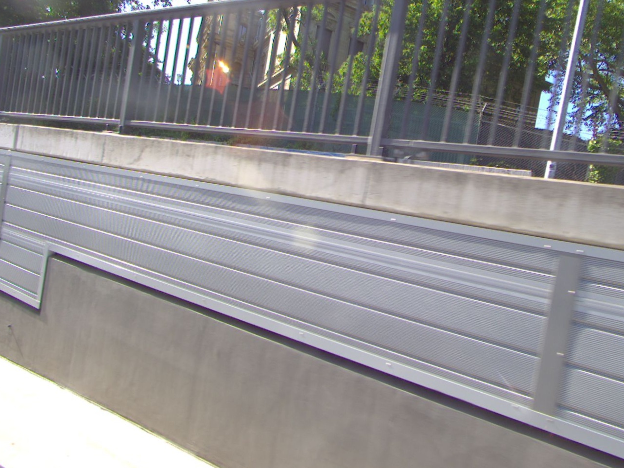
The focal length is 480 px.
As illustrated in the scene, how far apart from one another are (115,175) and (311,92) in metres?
1.73

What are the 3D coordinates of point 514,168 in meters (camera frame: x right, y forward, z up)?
(4.49, 10.24, 1.39)

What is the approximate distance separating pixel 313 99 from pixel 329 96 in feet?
0.65

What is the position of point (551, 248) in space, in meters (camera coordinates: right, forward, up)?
(1.01, 1.94, -0.06)

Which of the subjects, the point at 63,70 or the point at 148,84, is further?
the point at 63,70

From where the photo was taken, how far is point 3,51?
560 cm

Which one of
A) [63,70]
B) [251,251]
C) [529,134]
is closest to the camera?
[529,134]

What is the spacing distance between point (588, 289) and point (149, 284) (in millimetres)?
2752

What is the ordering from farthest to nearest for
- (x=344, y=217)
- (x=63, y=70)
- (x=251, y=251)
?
(x=63, y=70)
(x=251, y=251)
(x=344, y=217)

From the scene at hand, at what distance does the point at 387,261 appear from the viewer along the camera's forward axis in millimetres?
2358

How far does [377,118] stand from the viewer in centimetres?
264

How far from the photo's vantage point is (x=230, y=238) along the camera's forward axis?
3.02m

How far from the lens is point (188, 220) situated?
3265 millimetres

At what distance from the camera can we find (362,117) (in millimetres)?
2733

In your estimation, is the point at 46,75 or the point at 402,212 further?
the point at 46,75

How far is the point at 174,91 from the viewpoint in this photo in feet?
12.1

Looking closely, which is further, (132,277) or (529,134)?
(132,277)

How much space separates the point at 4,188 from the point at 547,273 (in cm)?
489

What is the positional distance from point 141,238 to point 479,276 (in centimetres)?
244

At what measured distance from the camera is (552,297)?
192 cm

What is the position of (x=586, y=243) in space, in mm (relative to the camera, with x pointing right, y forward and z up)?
(1147, 1897, -39)

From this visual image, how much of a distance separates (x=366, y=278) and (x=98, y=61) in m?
3.33

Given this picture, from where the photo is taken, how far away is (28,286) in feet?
14.6
